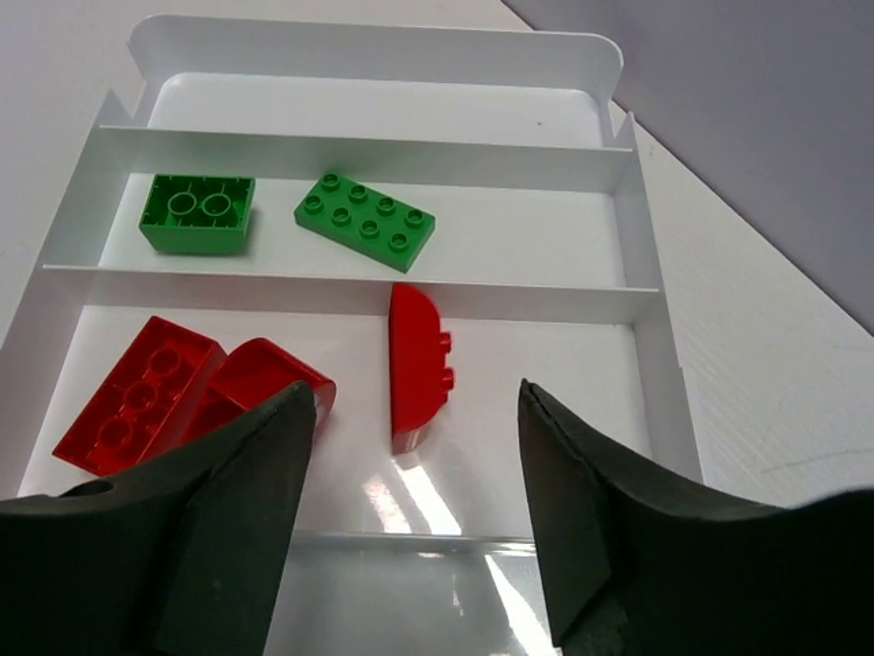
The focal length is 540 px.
**Determine if the end effector, advanced 28 cm along its pointing direction, would still be short of the green brick at pixel (344, 211).**
No

**how far left-right is the green brick at pixel (344, 211) relative to the hand**
4.0 cm left

**To get my fingers lined up with the red curved lego at pixel (424, 381), which way and how far do I move sideways?**
0.1 cm right

**remaining gripper advance to the red curved lego at pixel (424, 381)?**
Approx. 3.4 cm

